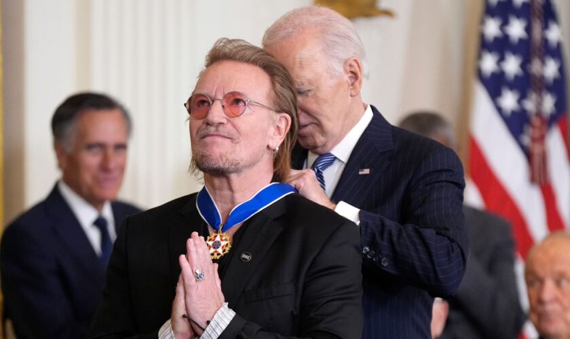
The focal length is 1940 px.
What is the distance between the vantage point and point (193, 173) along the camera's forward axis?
19.4 feet

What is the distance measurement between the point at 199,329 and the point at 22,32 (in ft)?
19.8

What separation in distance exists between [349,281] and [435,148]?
3.30ft

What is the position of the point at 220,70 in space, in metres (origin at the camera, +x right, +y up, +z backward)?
(-0.18, 0.28, -5.51)

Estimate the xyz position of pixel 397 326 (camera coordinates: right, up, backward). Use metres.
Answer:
(0.34, -0.48, -5.95)

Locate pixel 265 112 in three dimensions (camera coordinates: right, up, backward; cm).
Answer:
(-5, 16, -552)

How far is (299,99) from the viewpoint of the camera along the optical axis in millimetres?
6141

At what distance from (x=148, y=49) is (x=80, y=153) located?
2239 mm

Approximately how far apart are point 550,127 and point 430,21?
1.19 m

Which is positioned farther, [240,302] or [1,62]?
[1,62]

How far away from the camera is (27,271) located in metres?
8.73

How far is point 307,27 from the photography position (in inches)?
249

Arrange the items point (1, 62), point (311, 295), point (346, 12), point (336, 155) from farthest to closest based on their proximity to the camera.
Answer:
point (346, 12) > point (1, 62) > point (336, 155) > point (311, 295)

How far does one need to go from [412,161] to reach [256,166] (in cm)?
75

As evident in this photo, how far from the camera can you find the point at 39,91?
1085 cm

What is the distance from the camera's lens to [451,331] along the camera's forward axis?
9.59 m

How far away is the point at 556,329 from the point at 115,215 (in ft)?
8.18

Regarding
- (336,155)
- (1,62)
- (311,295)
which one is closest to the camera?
(311,295)

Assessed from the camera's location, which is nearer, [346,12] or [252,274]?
[252,274]

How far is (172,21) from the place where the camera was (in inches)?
470

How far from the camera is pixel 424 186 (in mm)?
5934

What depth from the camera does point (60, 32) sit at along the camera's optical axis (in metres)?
11.0

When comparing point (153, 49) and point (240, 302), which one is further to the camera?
point (153, 49)
